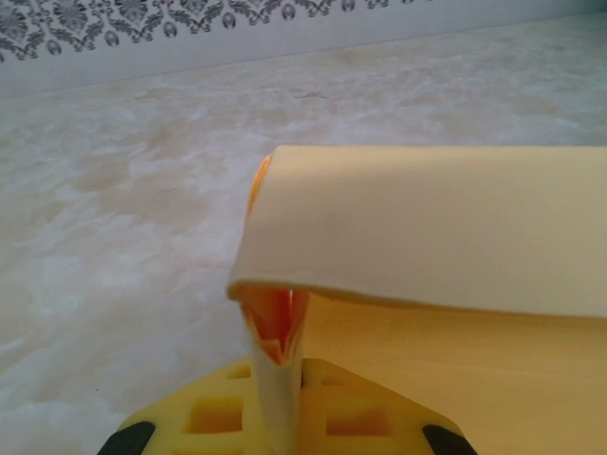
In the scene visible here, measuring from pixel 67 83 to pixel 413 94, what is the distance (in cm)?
35.3

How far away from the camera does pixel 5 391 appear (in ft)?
0.510

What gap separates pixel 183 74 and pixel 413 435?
43.0 centimetres

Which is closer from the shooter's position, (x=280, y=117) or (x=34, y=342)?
(x=34, y=342)

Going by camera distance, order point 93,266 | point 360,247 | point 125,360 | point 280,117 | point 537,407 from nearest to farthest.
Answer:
point 360,247, point 537,407, point 125,360, point 93,266, point 280,117

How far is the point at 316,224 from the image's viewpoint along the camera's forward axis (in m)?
0.059

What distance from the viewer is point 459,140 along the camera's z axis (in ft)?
0.881

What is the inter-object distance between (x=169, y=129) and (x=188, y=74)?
0.405ft

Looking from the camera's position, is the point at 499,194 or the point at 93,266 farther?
the point at 93,266

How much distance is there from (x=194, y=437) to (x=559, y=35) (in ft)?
1.561

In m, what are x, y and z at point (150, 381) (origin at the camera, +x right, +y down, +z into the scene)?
(-0.059, 0.060, 0.154)

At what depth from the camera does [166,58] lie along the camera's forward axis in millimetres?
418

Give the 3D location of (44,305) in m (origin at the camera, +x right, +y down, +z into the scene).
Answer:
(-0.125, 0.038, 0.189)

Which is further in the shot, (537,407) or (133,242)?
(133,242)

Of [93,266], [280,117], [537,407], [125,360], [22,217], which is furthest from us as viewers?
[280,117]

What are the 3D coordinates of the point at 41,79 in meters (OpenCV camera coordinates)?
(-0.276, -0.156, 0.415)

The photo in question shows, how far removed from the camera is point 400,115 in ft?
0.993

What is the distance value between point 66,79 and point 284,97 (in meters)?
0.248

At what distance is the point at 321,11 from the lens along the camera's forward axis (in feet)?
1.340

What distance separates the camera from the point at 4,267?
8.37 inches

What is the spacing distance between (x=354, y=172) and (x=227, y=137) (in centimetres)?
25.1

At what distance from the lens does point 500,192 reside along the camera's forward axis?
6.3cm

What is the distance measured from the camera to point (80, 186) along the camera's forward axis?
269 mm
